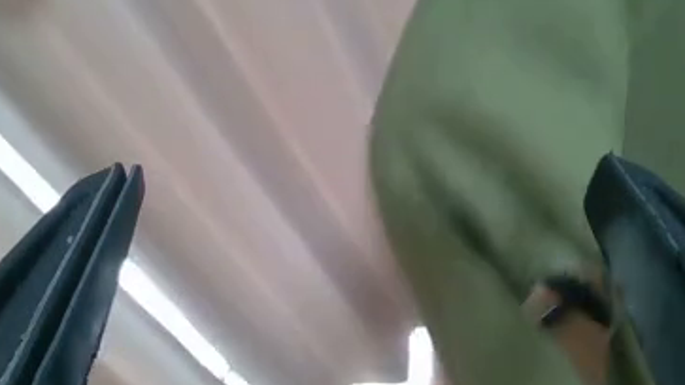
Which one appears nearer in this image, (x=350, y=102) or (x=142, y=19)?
(x=142, y=19)

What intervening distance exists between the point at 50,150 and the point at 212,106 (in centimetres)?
18.7

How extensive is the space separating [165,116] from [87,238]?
61.3 cm

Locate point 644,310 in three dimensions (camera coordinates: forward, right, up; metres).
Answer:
(0.139, 0.066, -0.026)

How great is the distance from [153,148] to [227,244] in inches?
7.14

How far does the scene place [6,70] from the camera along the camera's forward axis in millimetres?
591

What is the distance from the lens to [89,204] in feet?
0.437

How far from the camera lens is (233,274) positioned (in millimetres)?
865

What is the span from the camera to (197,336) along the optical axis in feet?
2.794

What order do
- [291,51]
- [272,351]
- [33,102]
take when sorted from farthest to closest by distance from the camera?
1. [272,351]
2. [291,51]
3. [33,102]

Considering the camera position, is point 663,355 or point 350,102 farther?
point 350,102

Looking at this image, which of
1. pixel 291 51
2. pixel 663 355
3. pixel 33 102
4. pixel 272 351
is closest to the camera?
pixel 663 355

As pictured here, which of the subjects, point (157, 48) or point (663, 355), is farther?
point (157, 48)

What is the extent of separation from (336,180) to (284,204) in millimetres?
96

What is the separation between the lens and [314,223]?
89.9 cm

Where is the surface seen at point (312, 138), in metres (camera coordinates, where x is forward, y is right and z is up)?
(0.847, -0.044, 0.074)

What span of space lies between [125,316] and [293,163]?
0.297 m

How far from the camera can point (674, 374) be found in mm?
127

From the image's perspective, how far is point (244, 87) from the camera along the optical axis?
30.11 inches

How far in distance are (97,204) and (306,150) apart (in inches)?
28.63

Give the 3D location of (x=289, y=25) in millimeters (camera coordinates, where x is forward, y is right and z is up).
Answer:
(749, -66, 201)

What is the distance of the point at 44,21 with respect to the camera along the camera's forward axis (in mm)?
613

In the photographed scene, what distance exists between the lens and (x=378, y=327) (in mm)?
1071
